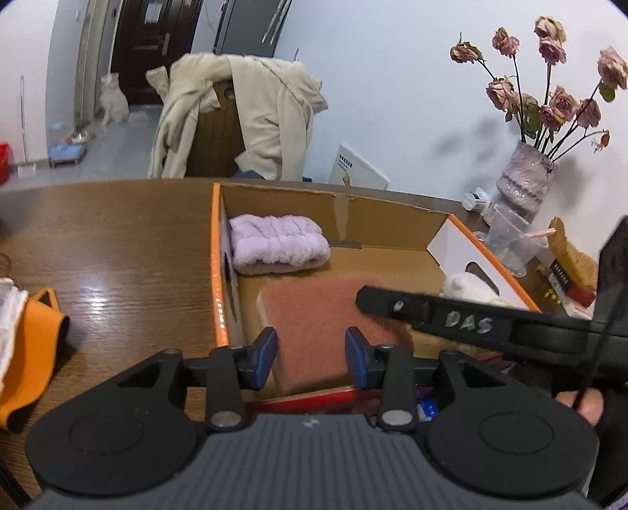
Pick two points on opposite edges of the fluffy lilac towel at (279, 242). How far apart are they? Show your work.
Actual span ≈ 5.6 cm
Endpoints: (278, 217), (282, 272)
Span in the image = √((282 − 278)² + (272 − 217)²) = 55 px
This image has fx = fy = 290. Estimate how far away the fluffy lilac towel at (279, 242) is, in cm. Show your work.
Distance from the camera = focal length × actual span / span in the image = 290 × 5.6 / 55 = 29.5 cm
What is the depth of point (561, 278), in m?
0.465
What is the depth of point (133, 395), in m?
0.060
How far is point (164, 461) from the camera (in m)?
0.041
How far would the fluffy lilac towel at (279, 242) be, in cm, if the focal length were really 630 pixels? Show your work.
Distance from the camera = focal length × actual span / span in the image = 630 × 5.6 / 55 = 64.1 cm
